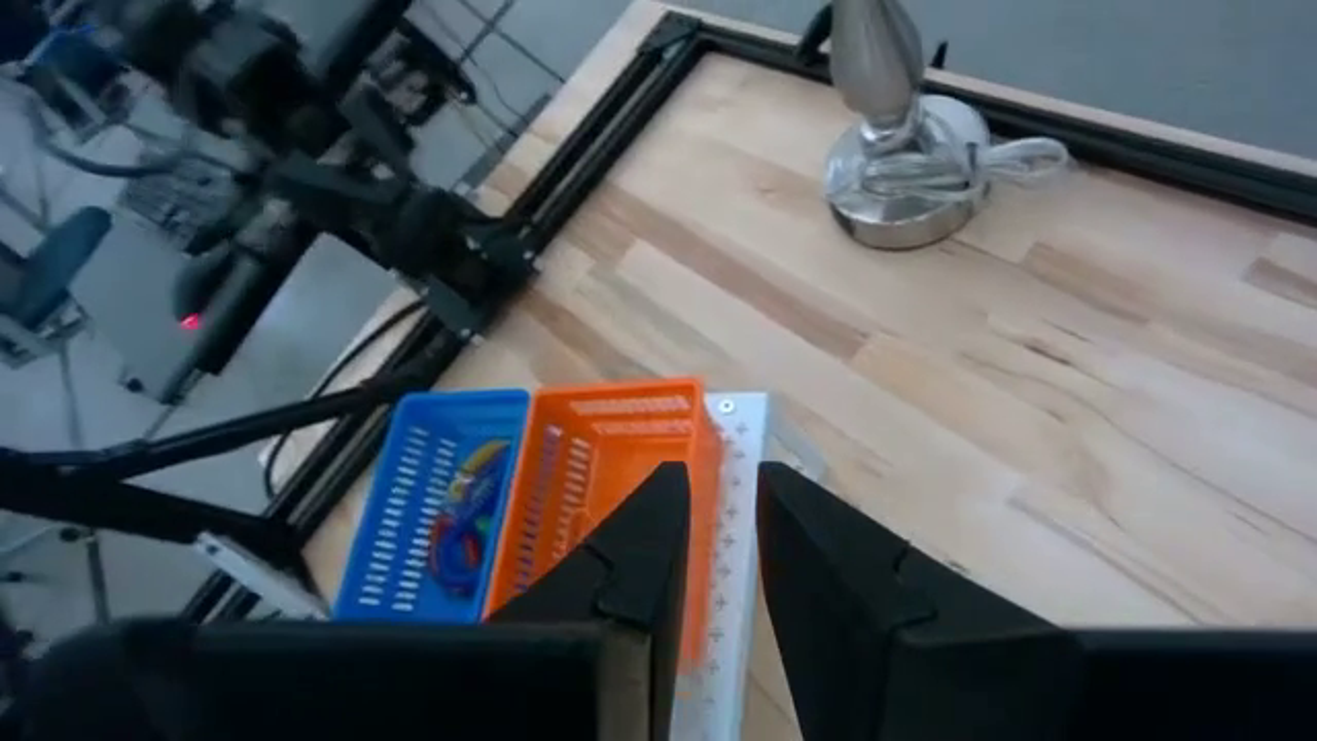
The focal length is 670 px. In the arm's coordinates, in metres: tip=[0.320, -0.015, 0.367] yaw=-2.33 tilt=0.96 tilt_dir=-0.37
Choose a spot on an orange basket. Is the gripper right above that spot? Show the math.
Orange basket: at (606, 429)
Going straight down, the gripper lands at: (979, 670)
Gap right in the picture ≈ -0.170 m
Gap up in the picture ≈ 0.132 m
Picture right, in the arm's axes = (cos(yaw), sin(yaw)) = (cos(-2.33), sin(-2.33)) = (-0.688, -0.725)
Picture up, in the arm's axes = (-sin(yaw), cos(yaw)) = (0.725, -0.688)
Move = gap right × picture right + gap up × picture up = -0.170 × (-0.688, -0.725) + 0.132 × (0.725, -0.688) = (0.213, 0.032) m
Target = tip + move = (0.320, -0.015) + (0.213, 0.032) = (0.533, 0.017) m
Length of the move = √(0.213² + 0.032²) = 0.215 m
Lined up (within 0.02 m)? 0.215 ≥ 0.02, so no
